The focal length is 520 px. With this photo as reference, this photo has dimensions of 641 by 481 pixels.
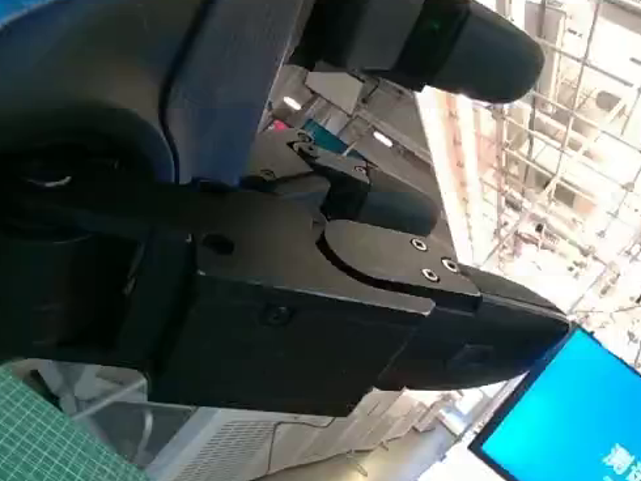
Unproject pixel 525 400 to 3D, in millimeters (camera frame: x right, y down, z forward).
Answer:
(400, 314, 1015)

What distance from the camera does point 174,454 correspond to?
140.4 centimetres

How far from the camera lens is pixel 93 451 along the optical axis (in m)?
0.411

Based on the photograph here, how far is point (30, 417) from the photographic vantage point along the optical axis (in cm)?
38.3

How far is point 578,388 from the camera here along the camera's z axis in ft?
3.384

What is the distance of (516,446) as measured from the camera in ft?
3.279

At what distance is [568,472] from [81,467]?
0.947 metres

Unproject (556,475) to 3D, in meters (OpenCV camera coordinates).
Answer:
(0.455, 0.453, 1.000)

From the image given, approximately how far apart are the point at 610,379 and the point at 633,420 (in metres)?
0.087

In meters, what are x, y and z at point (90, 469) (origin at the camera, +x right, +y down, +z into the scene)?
(-0.178, 0.178, 0.390)

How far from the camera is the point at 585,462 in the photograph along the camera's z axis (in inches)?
39.70

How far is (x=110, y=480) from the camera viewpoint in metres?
0.399

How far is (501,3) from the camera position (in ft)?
11.032

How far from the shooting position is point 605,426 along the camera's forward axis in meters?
1.023
